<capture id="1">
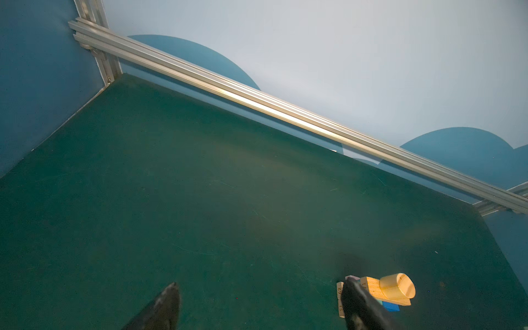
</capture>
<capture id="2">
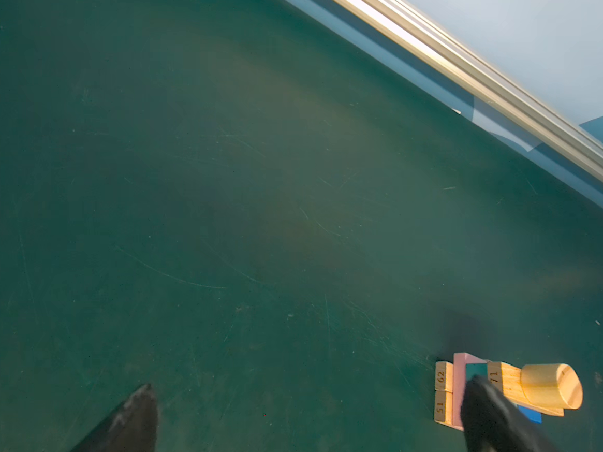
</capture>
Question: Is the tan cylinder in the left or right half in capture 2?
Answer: right

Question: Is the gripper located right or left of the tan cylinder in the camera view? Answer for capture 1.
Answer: left

